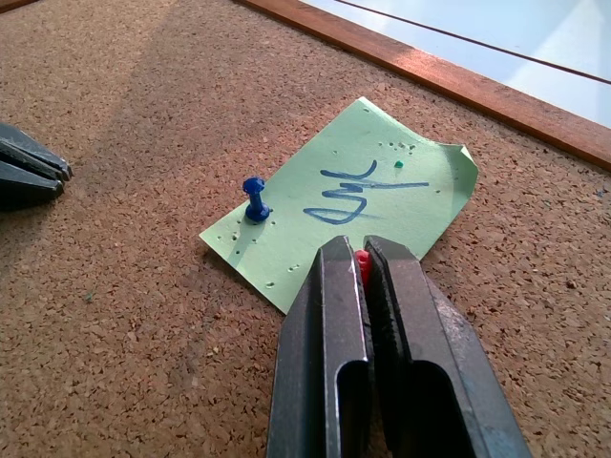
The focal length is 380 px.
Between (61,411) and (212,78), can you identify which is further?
(212,78)

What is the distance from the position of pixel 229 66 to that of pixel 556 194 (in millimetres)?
138

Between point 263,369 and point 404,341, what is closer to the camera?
point 404,341

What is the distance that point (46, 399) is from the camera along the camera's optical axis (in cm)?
8.9

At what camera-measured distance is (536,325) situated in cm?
9.2

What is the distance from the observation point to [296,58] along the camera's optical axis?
169mm

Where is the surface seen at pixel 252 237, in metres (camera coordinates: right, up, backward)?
(-0.014, -0.003, -0.113)

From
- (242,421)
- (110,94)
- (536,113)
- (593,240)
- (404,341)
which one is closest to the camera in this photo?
(404,341)

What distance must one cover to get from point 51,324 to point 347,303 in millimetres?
83

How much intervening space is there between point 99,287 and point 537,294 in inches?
4.69

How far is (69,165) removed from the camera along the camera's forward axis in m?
0.136

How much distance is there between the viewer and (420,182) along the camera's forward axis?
120 millimetres

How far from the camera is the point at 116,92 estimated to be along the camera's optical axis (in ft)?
0.534

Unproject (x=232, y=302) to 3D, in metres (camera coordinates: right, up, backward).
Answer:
(-0.018, -0.020, -0.101)

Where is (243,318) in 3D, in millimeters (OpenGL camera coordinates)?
(-15, -24, -98)

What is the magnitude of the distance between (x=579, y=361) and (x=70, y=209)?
15.2cm

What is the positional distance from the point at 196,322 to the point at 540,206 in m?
0.107

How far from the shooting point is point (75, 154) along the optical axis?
0.140m

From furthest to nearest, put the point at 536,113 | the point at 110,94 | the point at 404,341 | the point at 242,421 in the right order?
the point at 110,94 > the point at 536,113 > the point at 242,421 > the point at 404,341

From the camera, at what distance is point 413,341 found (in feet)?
0.199

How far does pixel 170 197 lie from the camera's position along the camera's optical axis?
125mm

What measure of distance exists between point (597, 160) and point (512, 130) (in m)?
0.028

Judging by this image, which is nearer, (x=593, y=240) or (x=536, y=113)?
(x=593, y=240)
